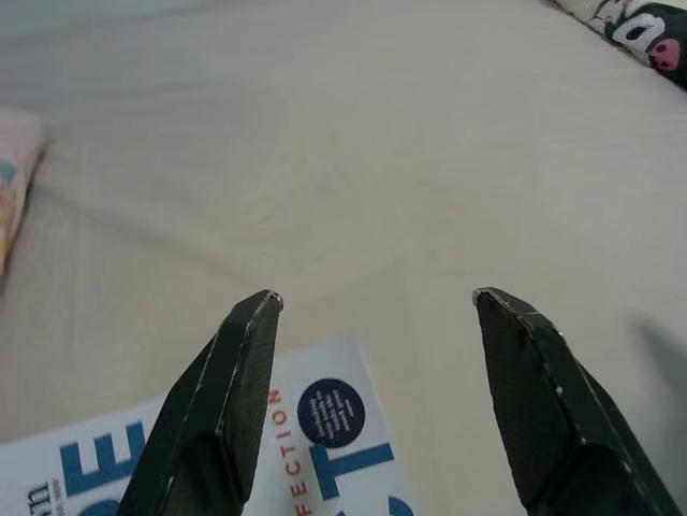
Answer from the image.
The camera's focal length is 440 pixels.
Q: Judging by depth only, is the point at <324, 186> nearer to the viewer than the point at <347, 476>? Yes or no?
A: No.
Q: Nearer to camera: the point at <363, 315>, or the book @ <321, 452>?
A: The book @ <321, 452>, I think.
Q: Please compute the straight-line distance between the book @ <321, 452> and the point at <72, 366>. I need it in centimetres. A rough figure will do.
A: Approximately 21 cm.
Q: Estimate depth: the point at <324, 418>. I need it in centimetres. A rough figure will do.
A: 24 cm, roughly.
